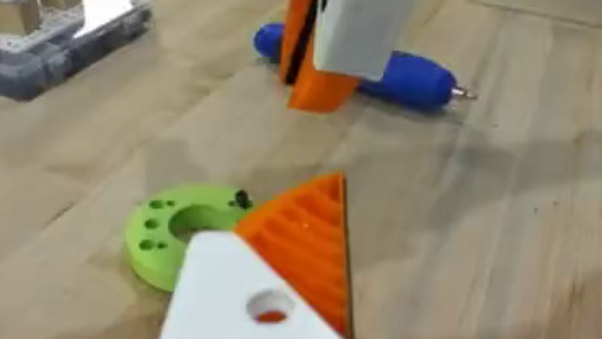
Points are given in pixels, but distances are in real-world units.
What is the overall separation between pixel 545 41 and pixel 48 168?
0.563 metres

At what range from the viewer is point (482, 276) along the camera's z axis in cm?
38.5

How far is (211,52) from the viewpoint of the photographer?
2.050ft

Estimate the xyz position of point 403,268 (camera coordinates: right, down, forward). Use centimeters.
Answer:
(6.8, 6.5, 38.8)

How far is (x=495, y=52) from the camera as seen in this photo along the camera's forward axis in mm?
666

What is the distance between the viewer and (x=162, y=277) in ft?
1.165

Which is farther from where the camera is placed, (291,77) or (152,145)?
(152,145)

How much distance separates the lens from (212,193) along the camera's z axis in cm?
41.1

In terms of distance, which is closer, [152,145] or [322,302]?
[322,302]

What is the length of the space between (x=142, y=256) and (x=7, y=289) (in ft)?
0.263

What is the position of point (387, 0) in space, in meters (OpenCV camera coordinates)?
(0.038, -0.073, 0.254)

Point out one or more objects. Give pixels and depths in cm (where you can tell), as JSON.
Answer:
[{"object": "wooden tabletop", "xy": [26, 189], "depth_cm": 43.5}, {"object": "green perforated ring", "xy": [185, 232]}, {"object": "blue screwdriver", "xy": [415, 82], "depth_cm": 53.8}]

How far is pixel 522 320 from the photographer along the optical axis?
14.07 inches

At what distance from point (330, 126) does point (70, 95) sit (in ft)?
0.756

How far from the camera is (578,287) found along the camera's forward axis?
38.0 cm

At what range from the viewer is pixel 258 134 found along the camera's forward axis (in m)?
0.508

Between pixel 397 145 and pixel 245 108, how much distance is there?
14.1 cm
